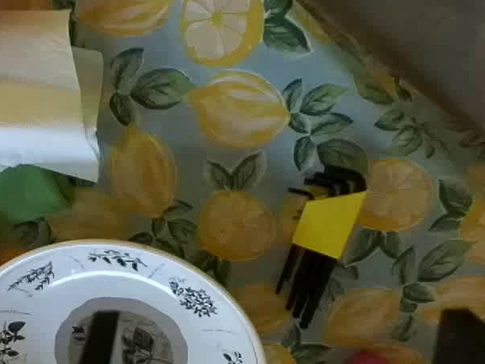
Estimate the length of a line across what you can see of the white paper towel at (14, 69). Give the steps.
Physical size ~ 13.1 cm
Opposite edges: (14, 10), (14, 165)
Apparent size = 165 - 10 = 155 px
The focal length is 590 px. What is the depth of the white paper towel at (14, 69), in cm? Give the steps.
Depth = focal length * physical size / apparent size = 590 * 13.1 / 155 = 49.9 cm
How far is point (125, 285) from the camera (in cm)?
61.4
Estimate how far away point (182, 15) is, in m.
0.507
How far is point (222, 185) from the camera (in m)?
0.577
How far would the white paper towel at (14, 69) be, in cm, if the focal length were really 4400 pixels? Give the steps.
Depth = focal length * physical size / apparent size = 4400 * 13.1 / 155 = 371.9 cm
